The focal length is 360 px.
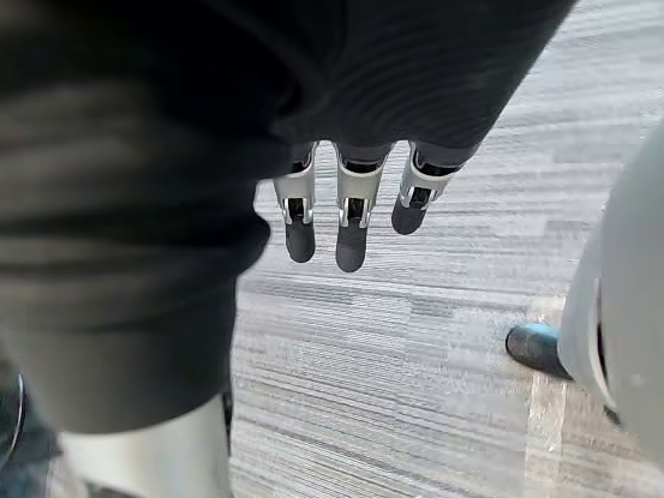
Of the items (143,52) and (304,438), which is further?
(304,438)

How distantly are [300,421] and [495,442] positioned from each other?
29.1 cm

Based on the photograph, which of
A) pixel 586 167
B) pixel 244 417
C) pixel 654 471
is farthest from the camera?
pixel 244 417

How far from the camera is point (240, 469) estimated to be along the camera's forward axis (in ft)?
1.99

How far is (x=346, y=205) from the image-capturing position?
0.515 ft

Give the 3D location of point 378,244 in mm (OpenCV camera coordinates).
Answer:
(76, -7, 601)

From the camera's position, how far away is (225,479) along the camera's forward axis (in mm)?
59

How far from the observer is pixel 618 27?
1.718 feet

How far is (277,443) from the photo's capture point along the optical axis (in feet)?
1.93

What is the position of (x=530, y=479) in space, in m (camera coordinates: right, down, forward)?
(0.241, 0.281, 0.429)

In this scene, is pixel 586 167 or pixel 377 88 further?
pixel 586 167

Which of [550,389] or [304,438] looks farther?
[304,438]

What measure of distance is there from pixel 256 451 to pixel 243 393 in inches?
4.01

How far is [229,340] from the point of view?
6.4 cm

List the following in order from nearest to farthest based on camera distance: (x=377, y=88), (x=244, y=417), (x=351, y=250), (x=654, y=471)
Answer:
(x=377, y=88) < (x=351, y=250) < (x=654, y=471) < (x=244, y=417)

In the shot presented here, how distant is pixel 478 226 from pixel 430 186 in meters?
0.43

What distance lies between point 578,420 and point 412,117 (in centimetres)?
50.6

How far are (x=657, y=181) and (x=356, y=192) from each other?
0.11 metres

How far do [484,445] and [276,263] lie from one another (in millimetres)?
443

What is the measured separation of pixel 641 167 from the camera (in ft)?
0.47

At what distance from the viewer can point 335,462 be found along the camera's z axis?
535 millimetres

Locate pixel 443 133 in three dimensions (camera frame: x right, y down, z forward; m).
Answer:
(0.024, -0.025, 0.082)

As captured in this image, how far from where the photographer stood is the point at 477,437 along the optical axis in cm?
46.5
